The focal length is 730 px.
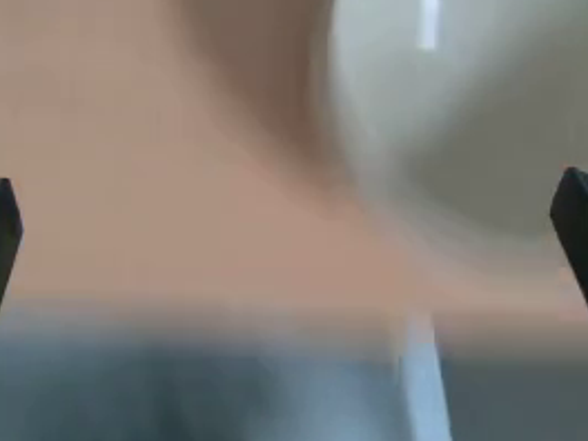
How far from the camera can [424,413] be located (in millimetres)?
1172

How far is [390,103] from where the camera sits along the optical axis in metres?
0.277

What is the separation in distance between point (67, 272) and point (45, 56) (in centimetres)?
7.2

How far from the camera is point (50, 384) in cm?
96.1

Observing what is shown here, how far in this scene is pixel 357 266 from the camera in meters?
0.269

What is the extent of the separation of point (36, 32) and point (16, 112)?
0.094ft

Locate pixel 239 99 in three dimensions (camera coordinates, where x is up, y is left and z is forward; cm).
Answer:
(4.4, 2.0, 26.0)

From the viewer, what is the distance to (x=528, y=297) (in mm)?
298

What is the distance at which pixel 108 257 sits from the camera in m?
0.232

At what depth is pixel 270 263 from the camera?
255 mm

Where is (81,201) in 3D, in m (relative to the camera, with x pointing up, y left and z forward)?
(0.006, 0.070, 0.231)

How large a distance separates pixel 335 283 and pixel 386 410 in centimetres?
94.1

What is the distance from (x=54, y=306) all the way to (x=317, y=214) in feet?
0.322

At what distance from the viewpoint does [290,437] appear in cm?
108.8

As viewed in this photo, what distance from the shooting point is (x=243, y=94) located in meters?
0.262

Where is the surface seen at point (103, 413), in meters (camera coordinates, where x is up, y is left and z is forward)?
(-0.268, 0.267, 0.985)

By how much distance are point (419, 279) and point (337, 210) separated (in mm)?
42
